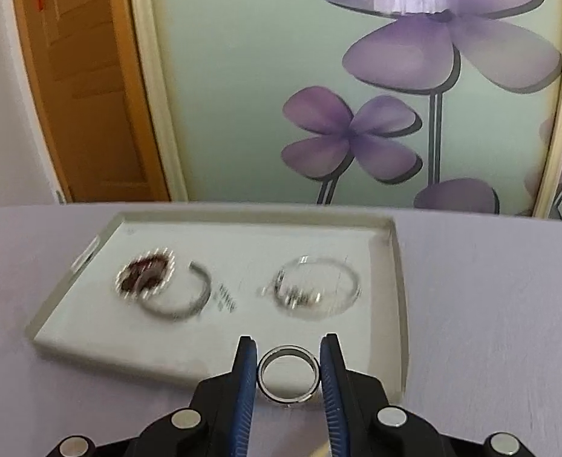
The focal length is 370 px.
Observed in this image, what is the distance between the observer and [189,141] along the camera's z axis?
0.777 m

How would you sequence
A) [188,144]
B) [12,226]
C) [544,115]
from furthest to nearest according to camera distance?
[188,144], [544,115], [12,226]

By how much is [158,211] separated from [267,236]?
12.4 cm

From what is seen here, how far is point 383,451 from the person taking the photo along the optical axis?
6.6cm

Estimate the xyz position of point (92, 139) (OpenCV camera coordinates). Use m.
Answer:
(-0.826, -0.402, 1.464)

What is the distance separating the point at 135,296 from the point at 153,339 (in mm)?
54

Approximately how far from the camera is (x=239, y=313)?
293mm

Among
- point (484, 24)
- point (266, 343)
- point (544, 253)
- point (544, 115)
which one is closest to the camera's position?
point (266, 343)

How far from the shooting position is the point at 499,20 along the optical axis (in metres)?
0.509

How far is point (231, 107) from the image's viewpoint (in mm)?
717

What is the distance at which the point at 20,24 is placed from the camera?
1.217 m

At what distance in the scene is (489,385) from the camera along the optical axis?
0.211m

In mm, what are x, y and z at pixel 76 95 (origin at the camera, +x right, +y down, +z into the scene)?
(-873, -579, 1355)

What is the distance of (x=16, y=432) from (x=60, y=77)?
1.591m

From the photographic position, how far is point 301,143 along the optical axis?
73.7 cm

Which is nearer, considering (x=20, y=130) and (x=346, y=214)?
(x=346, y=214)

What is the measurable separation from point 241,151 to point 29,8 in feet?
4.551

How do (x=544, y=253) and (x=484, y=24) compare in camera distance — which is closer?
(x=544, y=253)

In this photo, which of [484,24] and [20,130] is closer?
[484,24]

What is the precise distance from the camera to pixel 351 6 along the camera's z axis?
1.847 feet

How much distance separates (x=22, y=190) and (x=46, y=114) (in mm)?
392

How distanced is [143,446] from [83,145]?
173.6 cm

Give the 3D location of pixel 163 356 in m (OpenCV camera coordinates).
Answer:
(-0.089, 0.095, 0.261)
